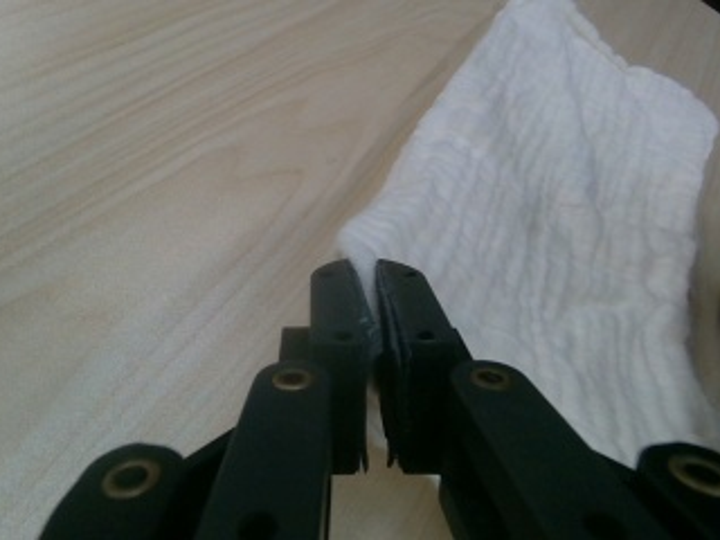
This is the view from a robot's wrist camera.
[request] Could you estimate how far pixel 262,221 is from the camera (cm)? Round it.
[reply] The camera is separated from pixel 262,221 by 16 cm.
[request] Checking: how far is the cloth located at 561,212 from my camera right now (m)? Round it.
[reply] The cloth located at 561,212 is at a depth of 0.21 m.
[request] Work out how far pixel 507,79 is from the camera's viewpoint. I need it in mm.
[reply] In this image, the depth of pixel 507,79 is roughly 236 mm.
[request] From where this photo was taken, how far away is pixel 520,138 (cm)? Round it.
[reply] Seen from the camera, pixel 520,138 lies at a depth of 22 cm.
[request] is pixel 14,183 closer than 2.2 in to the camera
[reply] no
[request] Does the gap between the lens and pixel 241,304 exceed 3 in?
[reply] yes
